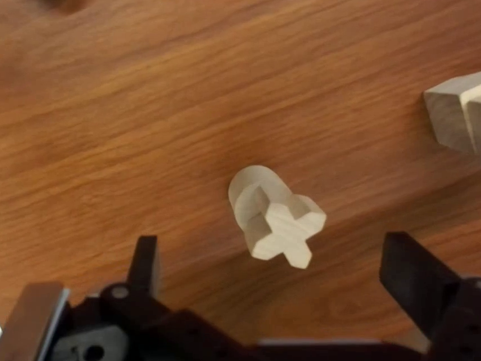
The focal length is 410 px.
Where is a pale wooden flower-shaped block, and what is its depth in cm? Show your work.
Pixel: (281, 217)
Edges: (249, 250), (291, 192)
Size in the image = √((291 − 249)² + (250 − 192)²) = 72 px
Real size ≈ 3.1 cm
Depth = focal length × real size ÷ size in the image = 410 × 3.1 ÷ 72 = 17.7 cm
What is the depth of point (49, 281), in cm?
23.4
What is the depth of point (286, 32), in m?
0.19
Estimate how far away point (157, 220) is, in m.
0.22
